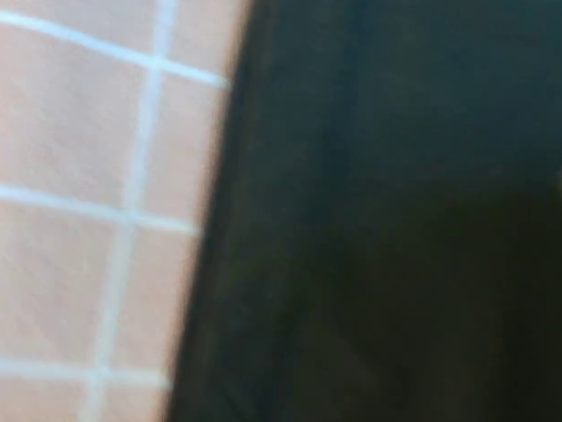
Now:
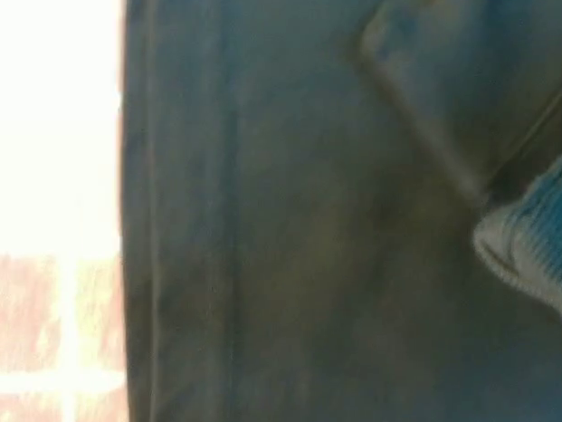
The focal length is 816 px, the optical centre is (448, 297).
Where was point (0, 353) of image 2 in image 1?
out of view
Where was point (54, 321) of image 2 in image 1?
out of view
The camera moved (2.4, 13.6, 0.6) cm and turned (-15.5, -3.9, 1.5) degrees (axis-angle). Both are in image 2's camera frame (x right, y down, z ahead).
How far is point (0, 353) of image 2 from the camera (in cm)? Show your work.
Match in image 1: out of view, so can't triangulate
Depth by eye ≈ 21.9 cm
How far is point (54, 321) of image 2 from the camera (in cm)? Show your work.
Match in image 1: out of view, so can't triangulate
Depth by eye ≈ 22.1 cm
